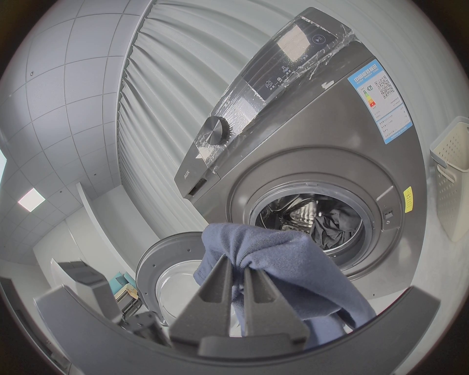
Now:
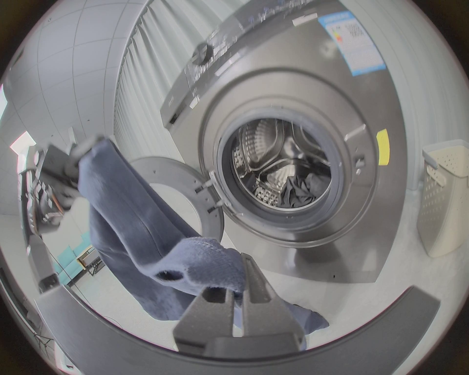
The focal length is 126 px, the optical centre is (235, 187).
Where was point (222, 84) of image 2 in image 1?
[247, 164]
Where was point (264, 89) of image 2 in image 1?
[294, 166]
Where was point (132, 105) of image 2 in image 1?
[136, 159]
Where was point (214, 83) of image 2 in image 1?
[238, 163]
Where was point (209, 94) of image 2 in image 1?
[233, 173]
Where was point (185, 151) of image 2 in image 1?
[212, 219]
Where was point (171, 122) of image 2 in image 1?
[190, 194]
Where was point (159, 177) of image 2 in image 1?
[194, 254]
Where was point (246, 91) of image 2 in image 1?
[274, 169]
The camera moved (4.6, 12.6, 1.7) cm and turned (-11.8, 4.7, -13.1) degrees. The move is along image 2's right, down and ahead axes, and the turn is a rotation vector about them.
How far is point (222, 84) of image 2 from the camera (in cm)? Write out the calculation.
In image 1: (247, 164)
Lens distortion: too large to triangulate
Depth by eye ≈ 22.5 cm
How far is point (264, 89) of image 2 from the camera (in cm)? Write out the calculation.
In image 1: (294, 166)
Lens distortion: too large to triangulate
Depth by eye ≈ 19.9 cm
